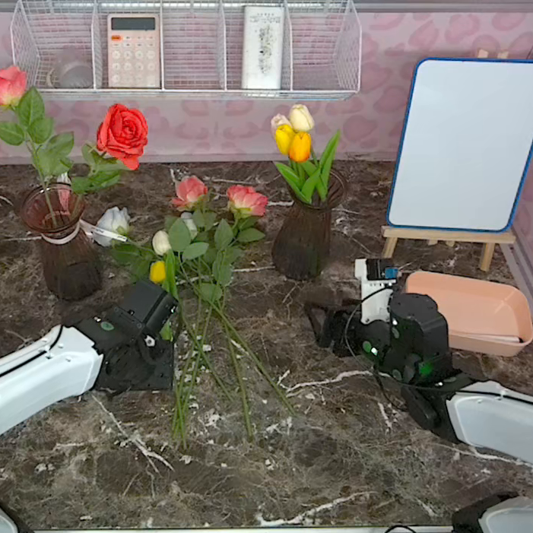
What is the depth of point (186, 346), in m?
0.954
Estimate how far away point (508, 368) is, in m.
0.926
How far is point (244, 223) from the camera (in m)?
1.089
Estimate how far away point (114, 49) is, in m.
0.964
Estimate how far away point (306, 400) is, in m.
0.897
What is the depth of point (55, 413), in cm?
88.7
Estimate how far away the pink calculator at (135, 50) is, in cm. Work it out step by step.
Edges: (135, 11), (135, 88)
True size ~ 13.0 cm
Size in pixels = 88 - 11 = 77 px
Focal length ~ 570 px
Distance = focal length * true size / size in pixels = 570 * 13.0 / 77 = 96.2 cm
